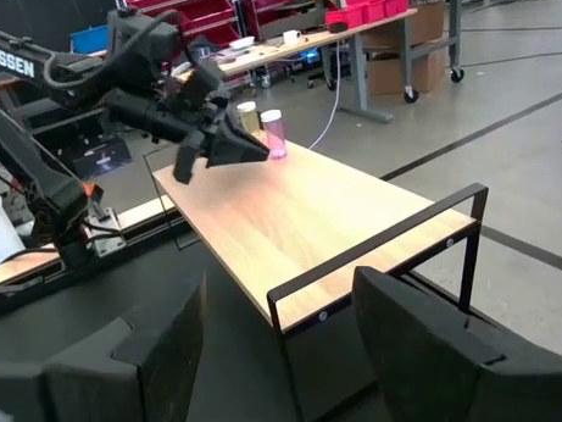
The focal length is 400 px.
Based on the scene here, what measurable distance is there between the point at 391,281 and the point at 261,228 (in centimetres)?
31.1

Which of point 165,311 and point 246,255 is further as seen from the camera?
point 246,255

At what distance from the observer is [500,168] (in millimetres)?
2311

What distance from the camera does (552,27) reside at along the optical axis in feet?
14.864

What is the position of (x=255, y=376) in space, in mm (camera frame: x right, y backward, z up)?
(-29, -425, -179)

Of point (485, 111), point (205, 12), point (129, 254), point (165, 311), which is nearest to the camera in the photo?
point (165, 311)

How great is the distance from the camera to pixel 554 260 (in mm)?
1654

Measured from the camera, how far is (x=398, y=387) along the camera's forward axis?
0.277ft

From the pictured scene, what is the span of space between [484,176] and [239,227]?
2.207 m

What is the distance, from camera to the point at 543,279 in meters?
1.578

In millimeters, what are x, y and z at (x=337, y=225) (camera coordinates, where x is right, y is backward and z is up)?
(52, -383, -13)

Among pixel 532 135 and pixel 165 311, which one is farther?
pixel 532 135

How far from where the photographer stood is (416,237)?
34.6 cm

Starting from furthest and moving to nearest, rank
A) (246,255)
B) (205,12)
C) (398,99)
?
(205,12) → (398,99) → (246,255)

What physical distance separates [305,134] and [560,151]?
167.1 cm

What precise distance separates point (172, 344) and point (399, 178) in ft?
8.136

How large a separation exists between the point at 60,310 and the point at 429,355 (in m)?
0.634

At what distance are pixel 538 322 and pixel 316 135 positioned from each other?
7.014ft

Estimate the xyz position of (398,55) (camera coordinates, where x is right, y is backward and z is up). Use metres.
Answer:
(0.982, -3.471, 1.320)

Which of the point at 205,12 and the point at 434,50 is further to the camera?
the point at 205,12

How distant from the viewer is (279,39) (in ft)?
9.575

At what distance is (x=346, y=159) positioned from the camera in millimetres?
2803

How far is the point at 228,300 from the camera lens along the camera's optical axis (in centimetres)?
53.4
